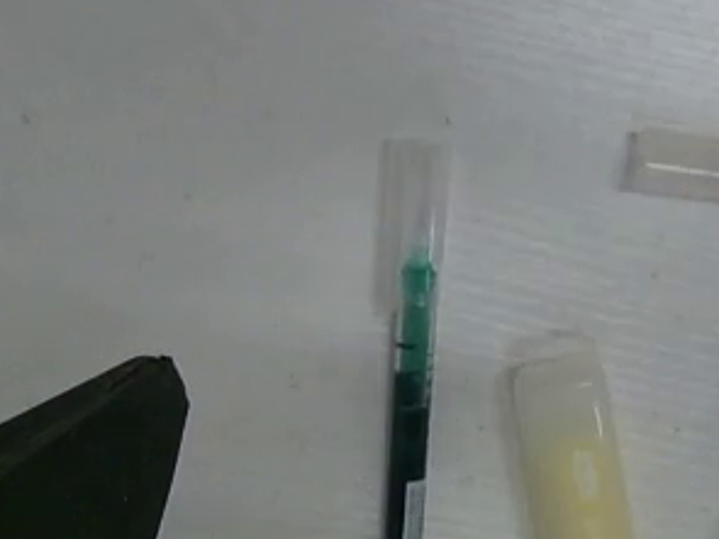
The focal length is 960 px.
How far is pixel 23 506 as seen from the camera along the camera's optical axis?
0.108 meters

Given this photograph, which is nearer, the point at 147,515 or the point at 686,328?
the point at 147,515

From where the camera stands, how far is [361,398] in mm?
237

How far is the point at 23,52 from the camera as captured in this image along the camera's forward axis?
0.227 meters

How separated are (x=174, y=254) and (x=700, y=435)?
13.9cm

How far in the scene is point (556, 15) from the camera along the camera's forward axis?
224 mm

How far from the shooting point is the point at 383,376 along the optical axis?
0.776 feet

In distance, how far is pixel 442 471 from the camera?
240 millimetres

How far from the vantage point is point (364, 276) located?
233 mm

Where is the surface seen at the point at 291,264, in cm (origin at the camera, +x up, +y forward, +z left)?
(0.1, 23.3, 1.6)

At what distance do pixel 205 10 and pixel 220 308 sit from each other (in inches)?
2.71

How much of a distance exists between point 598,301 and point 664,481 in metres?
0.052

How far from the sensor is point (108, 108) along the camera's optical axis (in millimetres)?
228

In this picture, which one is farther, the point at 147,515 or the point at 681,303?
the point at 681,303

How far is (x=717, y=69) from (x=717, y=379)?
0.258 ft

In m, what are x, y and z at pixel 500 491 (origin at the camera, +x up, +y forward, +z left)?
(-0.057, 0.240, -0.036)

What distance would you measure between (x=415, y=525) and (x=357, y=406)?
0.034m

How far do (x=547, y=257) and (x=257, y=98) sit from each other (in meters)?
0.079

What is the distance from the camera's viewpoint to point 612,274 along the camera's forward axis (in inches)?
9.16

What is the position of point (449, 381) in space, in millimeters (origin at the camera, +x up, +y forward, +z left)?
(-28, 237, -23)

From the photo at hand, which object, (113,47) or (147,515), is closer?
(147,515)
